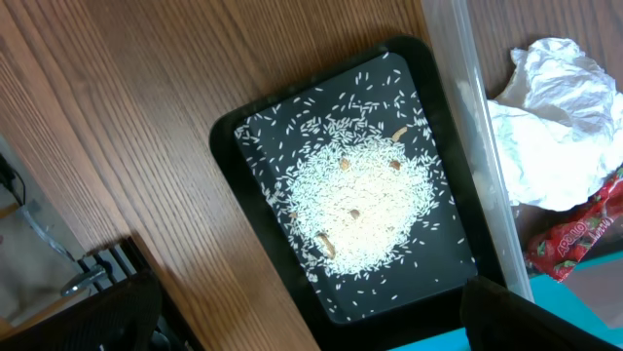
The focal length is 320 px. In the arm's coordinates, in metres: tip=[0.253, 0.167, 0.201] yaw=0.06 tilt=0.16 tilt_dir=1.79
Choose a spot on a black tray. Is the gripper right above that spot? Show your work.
Black tray: pixel (433, 281)
Where the gripper would land: (317, 147)
Error right in the image: about 0.125 m
Error up in the image: about -0.141 m
Image right, in the arm's axes = (cos(yaw), sin(yaw)) = (cos(0.06), sin(0.06)) = (0.998, 0.060)
Image up, in the arm's axes = (-sin(yaw), cos(yaw)) = (-0.060, 0.998)
Move = error right * image right + error up * image up = 0.125 * (0.998, 0.060) + (-0.141) * (-0.060, 0.998) = (0.133, -0.133) m
Target = tip + move = (0.253, 0.167) + (0.133, -0.133) = (0.386, 0.034) m
Length of the move = sqrt(0.133^2 + (-0.133)^2) = 0.188 m
Lined up (within 0.02 m)? 0.188 >= 0.02, so no
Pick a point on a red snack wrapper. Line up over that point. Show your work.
Red snack wrapper: pixel (559, 247)
Where the gripper would land: (317, 147)
Error right in the image: about 0.211 m
Error up in the image: about -0.075 m
Image right, in the arm's axes = (cos(yaw), sin(yaw)) = (cos(0.06), sin(0.06)) = (0.998, 0.060)
Image up, in the arm's axes = (-sin(yaw), cos(yaw)) = (-0.060, 0.998)
Move = error right * image right + error up * image up = 0.211 * (0.998, 0.060) + (-0.075) * (-0.060, 0.998) = (0.215, -0.062) m
Target = tip + move = (0.253, 0.167) + (0.215, -0.062) = (0.468, 0.105) m
Length of the move = sqrt(0.215^2 + (-0.062)^2) = 0.224 m
Lined up before the move (within 0.02 m)? 0.224 >= 0.02, so no
